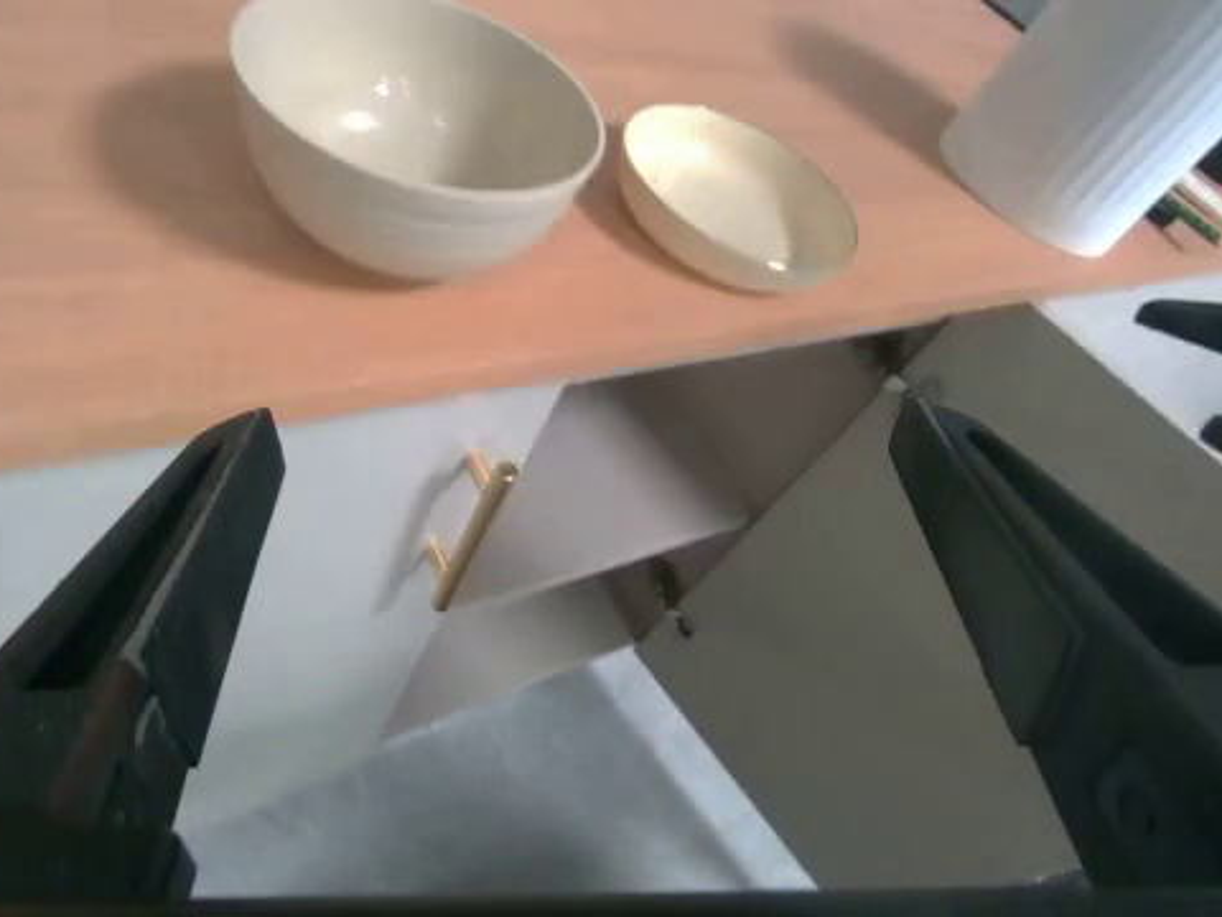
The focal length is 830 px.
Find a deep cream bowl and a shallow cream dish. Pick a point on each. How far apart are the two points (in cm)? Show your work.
Deep cream bowl: pixel (418, 128), depth: about 37.6 cm
Shallow cream dish: pixel (739, 189), depth: about 49.0 cm
Offset in the image plane: about 17.4 cm
Depth offset = 49.0 - 37.6 = 11.4 cm
Total distance = sqrt(offset in the image plane^2 + depth offset^2) = sqrt(17.4^2 + 11.4^2) = 20.8 cm
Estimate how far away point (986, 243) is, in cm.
54.3
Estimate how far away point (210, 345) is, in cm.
29.6
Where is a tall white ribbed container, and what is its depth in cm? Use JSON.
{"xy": [1106, 115], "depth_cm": 51.1}
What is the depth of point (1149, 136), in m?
0.508
